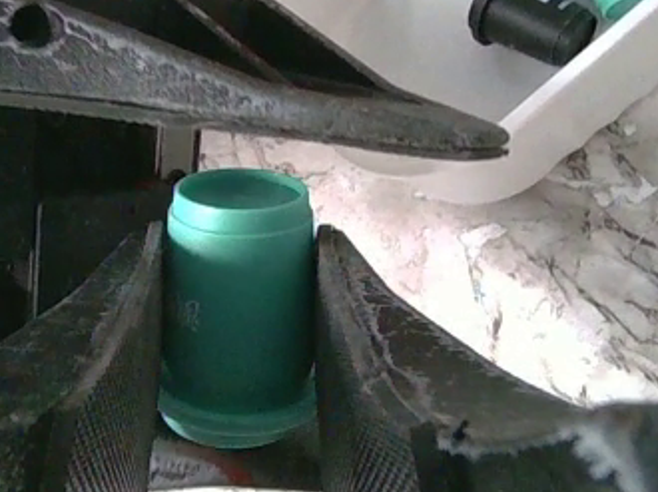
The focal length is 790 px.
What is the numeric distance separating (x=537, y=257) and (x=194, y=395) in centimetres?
20.3

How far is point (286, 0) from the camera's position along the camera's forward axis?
0.35 metres

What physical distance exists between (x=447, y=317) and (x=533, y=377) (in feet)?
0.13

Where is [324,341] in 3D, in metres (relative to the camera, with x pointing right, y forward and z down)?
(-0.001, 0.128, 0.015)

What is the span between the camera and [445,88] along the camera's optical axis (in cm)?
35.0

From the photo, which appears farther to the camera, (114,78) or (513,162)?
(513,162)

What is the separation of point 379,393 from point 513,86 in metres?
0.27

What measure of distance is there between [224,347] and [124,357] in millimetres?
30

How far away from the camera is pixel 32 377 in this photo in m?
0.08

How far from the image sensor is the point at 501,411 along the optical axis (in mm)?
72

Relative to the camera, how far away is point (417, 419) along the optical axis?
0.227 ft

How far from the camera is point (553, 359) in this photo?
0.960 feet

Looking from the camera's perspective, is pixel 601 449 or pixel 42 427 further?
pixel 42 427

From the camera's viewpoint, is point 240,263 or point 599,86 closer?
point 240,263

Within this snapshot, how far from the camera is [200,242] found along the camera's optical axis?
12.6cm

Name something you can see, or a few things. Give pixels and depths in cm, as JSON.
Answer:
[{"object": "teal capsule", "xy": [240, 273], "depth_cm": 12.6}]

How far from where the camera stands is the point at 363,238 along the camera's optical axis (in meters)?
0.35

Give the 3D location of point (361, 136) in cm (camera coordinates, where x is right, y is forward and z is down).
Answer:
(0.5, 12.7, -1.8)
